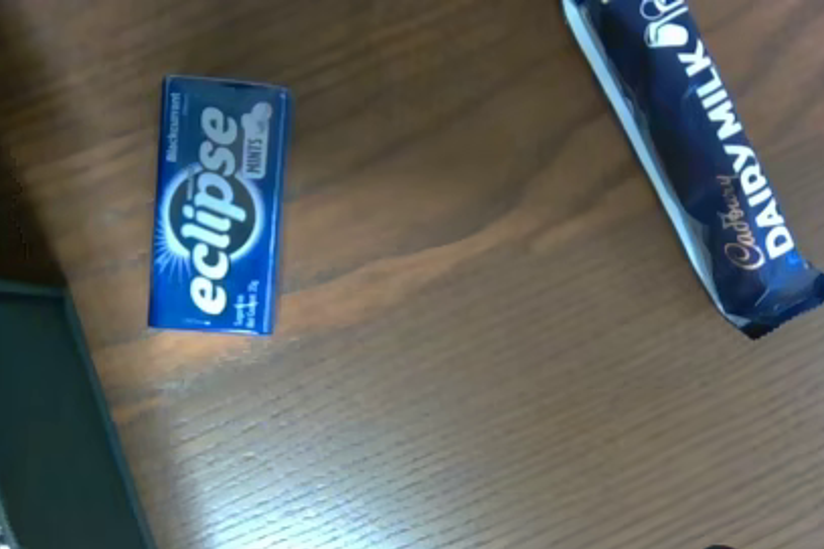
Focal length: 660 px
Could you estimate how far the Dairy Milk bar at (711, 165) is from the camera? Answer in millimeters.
210 millimeters.

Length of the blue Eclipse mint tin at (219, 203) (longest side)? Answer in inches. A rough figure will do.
3 inches.

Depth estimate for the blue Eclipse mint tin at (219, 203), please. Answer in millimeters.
202 millimeters.

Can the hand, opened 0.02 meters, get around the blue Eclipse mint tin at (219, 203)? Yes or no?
No.

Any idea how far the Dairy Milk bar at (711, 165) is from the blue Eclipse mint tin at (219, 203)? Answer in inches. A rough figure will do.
6 inches.

